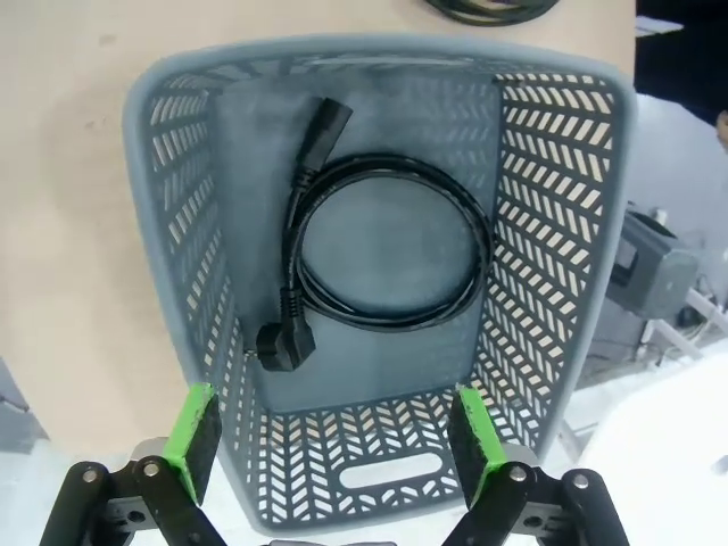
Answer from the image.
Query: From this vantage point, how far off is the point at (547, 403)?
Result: 26.3 centimeters
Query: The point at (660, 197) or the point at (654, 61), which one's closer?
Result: The point at (654, 61)
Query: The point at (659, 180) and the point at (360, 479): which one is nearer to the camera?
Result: The point at (360, 479)
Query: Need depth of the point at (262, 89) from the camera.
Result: 23.4 centimeters
